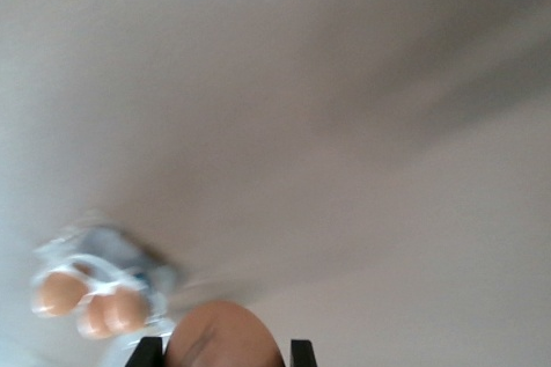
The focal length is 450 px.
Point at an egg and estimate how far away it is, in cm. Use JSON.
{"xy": [60, 293], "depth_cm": 38.4}
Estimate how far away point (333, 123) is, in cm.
24.9
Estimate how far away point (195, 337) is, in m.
0.144
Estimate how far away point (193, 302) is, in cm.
45.8
